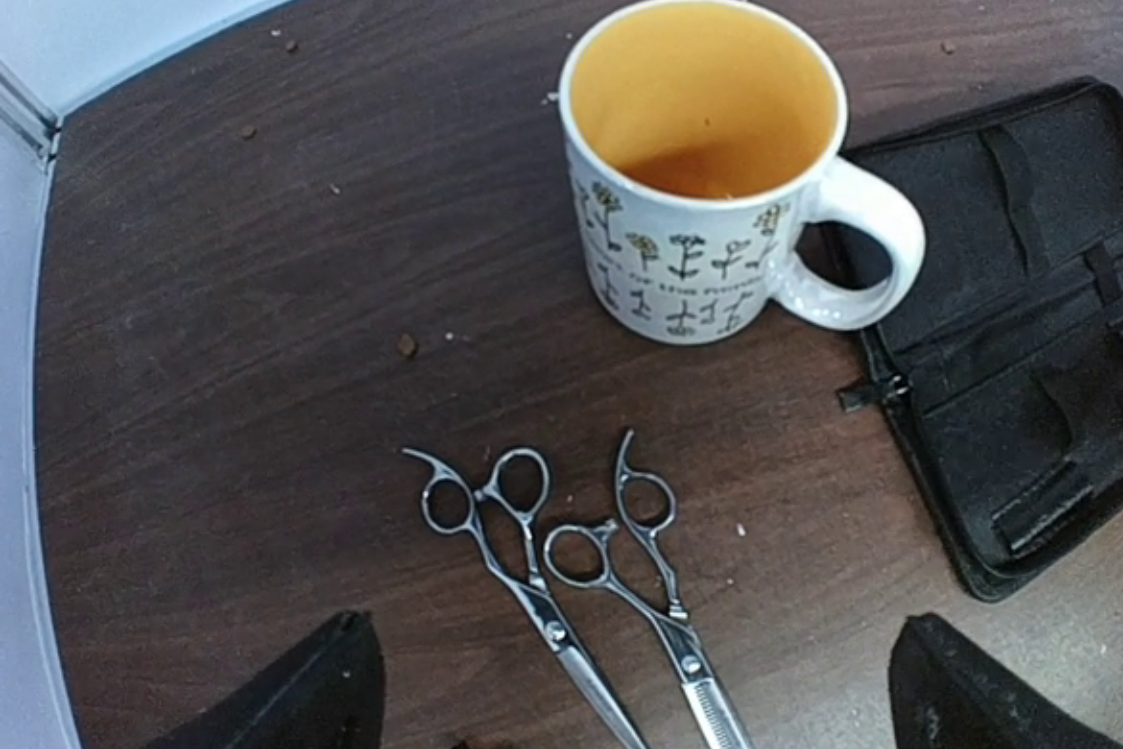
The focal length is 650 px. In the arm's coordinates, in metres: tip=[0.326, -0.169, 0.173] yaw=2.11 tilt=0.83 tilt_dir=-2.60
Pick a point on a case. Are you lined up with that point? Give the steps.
Case: pixel (1047, 367)
Where the gripper would land if lowered straight down: (638, 615)
Error right in the picture ≈ 0.197 m
Error up in the picture ≈ 0.100 m
Picture right, in the arm's axes = (cos(yaw), sin(yaw)) = (cos(2.11), sin(2.11)) = (-0.513, 0.858)
Picture up, in the arm's axes = (-sin(yaw), cos(yaw)) = (-0.858, -0.513)
Move = error right × picture right + error up × picture up = 0.197 × (-0.513, 0.858) + 0.100 × (-0.858, -0.513) = (-0.187, 0.118) m
New position = tip + move = (0.326, -0.169) + (-0.187, 0.118) = (0.139, -0.051) m
Length of the move = √((-0.187)² + 0.118²) = 0.221 m
Lined up (within 0.02 m)? 0.221 ≥ 0.02, so no
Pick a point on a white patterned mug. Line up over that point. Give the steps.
White patterned mug: pixel (705, 112)
Where the gripper would land if lowered straight down: (638, 615)
Error right in the picture ≈ 0.026 m
Error up in the picture ≈ 0.186 m
Picture right, in the arm's axes = (cos(yaw), sin(yaw)) = (cos(2.11), sin(2.11)) = (-0.513, 0.858)
Picture up, in the arm's axes = (-sin(yaw), cos(yaw)) = (-0.858, -0.513)
Move = error right × picture right + error up × picture up = 0.026 × (-0.513, 0.858) + 0.186 × (-0.858, -0.513) = (-0.173, -0.073) m
New position = tip + move = (0.326, -0.169) + (-0.173, -0.073) = (0.153, -0.242) m
Length of the move = √((-0.173)² + (-0.073)²) = 0.188 m
Lined up to begin with (within 0.02 m)? 0.188 ≥ 0.02, so no
